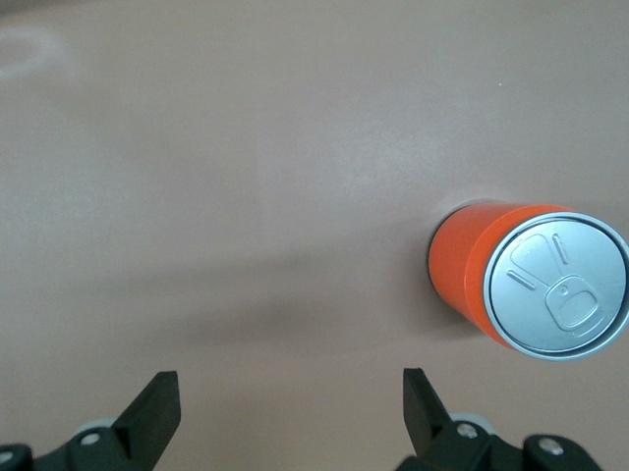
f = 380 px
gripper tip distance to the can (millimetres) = 350
